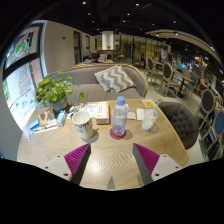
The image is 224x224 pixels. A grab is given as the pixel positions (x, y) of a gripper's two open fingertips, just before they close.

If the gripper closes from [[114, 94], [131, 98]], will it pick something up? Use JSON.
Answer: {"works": false, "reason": "misses"}

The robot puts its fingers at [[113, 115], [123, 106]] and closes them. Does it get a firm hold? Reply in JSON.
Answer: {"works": false, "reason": "finger_hits_object"}

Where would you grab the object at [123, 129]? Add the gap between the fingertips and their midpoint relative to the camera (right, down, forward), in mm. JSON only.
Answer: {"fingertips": [[113, 105], [127, 104]], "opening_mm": 58, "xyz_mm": [33, -27, 354]}

